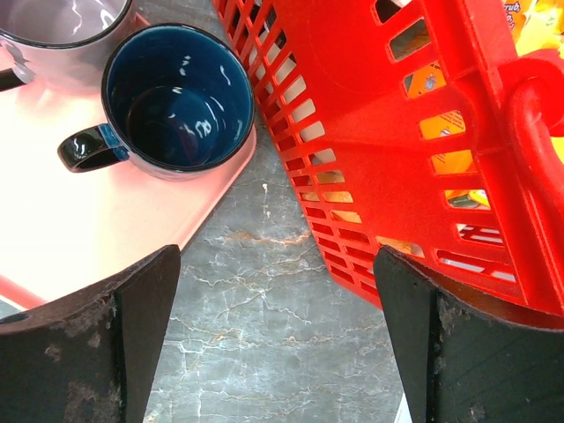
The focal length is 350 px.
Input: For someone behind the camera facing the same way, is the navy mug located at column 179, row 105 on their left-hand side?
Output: yes
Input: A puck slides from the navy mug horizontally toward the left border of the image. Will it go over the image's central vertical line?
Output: no
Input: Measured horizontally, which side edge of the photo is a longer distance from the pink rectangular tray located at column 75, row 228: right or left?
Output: right
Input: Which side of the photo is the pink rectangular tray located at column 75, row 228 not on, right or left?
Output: right
